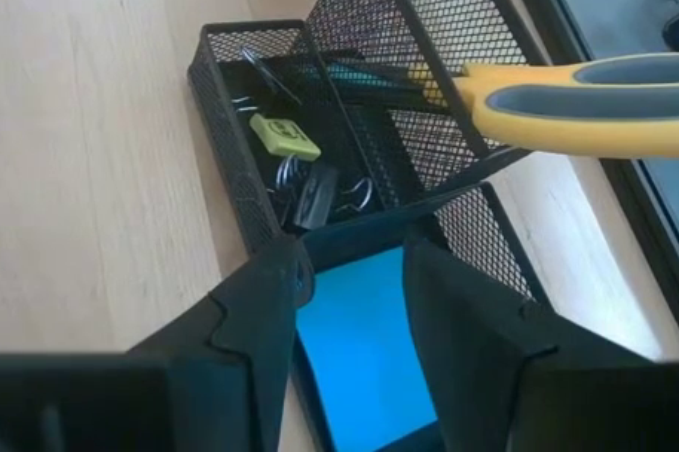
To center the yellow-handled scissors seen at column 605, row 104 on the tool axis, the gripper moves 7 cm right and 3 cm up.
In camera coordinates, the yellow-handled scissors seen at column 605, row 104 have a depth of 13 cm.
